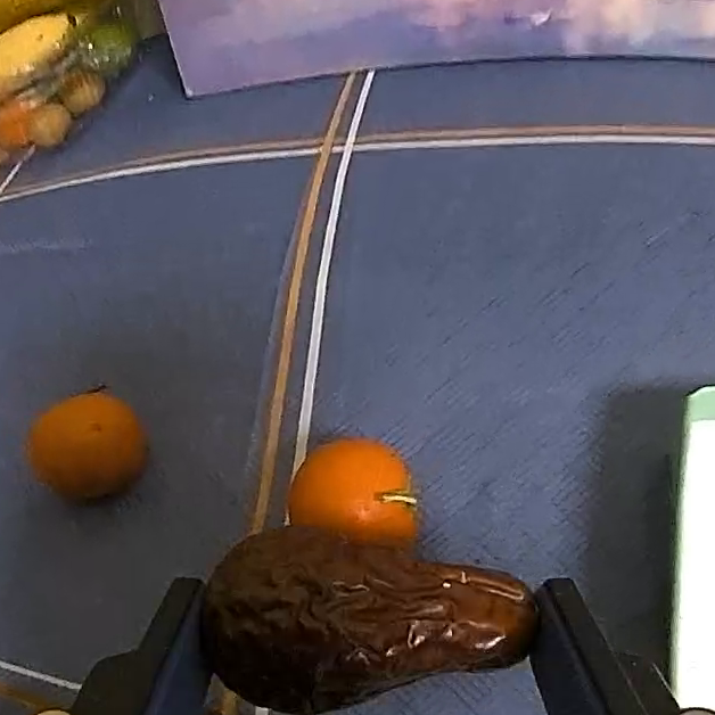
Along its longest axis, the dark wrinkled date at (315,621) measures 49 millimeters.
